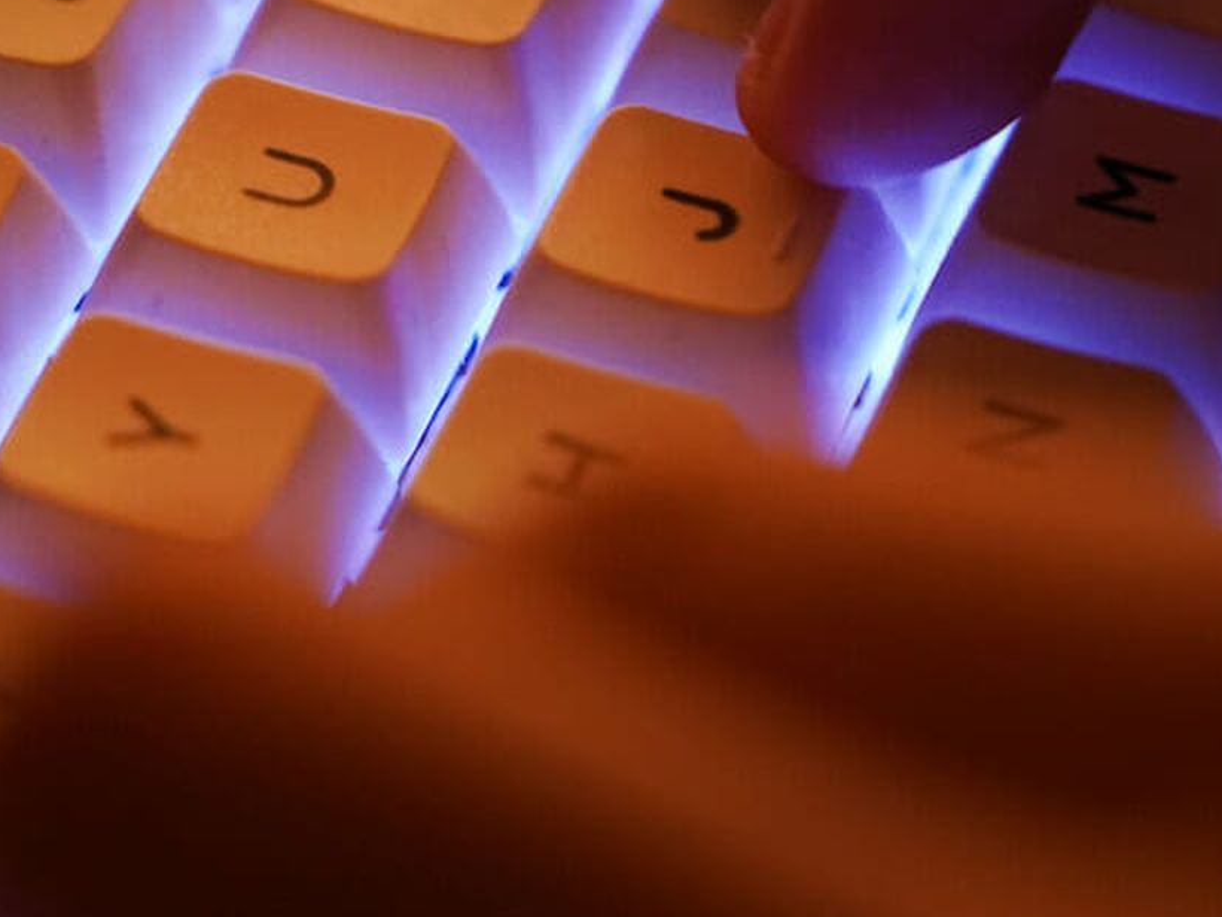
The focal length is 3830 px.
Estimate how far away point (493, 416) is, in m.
0.17
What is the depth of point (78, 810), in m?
0.15
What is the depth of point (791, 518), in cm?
16.0
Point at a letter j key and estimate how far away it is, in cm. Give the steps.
Pixel: (710, 274)
Edges: (548, 218), (881, 335)
Apparent size = sqrt((881 - 548)^2 + (335 - 218)^2) = 353 px
True size ≈ 1.6 cm
Distance = focal length * true size / apparent size = 3830 * 1.6 / 353 = 17.4 cm
